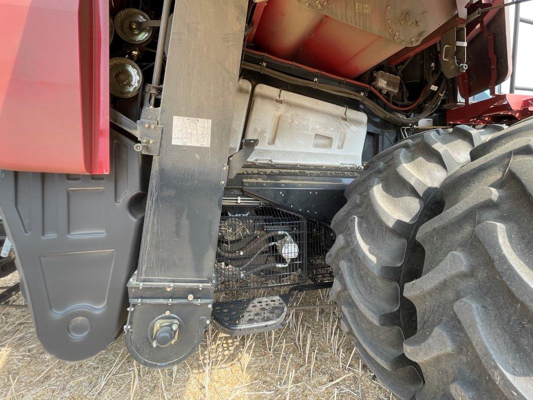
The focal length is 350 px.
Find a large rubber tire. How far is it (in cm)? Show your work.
Pixel: (389, 247)
Edges: (366, 363), (417, 134)
Size in pixels = sqrt((417 - 366)^2 + (363 - 134)^2) = 235 px
Real size ≈ 160.0 cm
Depth = focal length * real size / size in pixels = 350 * 160.0 / 235 = 238.3 cm
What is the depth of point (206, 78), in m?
2.31
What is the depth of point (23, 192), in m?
2.33
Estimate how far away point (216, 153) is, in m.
2.40
